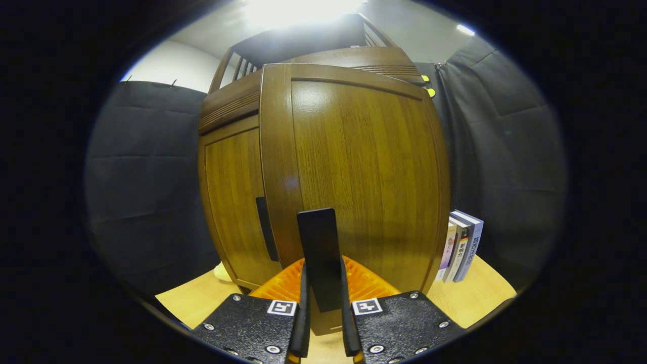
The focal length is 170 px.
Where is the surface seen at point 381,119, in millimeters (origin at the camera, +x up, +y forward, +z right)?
(69, 130, 53)

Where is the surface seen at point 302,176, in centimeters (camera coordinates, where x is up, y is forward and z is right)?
(0.8, 12.5, -1.7)

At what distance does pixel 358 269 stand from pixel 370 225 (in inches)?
1.95

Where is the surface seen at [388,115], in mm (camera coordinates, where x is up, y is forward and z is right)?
(75, 130, 60)

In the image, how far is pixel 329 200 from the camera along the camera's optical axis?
133 mm

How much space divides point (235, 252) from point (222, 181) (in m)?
0.112

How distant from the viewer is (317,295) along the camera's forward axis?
105 millimetres

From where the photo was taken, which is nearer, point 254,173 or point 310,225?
point 310,225

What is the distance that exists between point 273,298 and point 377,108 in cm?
18.2

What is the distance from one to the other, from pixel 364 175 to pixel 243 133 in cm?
14.2

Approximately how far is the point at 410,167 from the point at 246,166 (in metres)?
0.169

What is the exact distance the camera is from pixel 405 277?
0.481 feet

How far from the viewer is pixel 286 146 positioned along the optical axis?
0.373ft

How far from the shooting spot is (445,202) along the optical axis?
140 millimetres

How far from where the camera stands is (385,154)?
13.4cm

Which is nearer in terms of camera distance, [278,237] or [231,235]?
[278,237]

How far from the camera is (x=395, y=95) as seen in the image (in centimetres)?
12.8

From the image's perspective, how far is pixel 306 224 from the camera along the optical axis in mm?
108

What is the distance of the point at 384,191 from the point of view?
0.137 m

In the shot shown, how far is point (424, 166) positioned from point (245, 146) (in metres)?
0.189
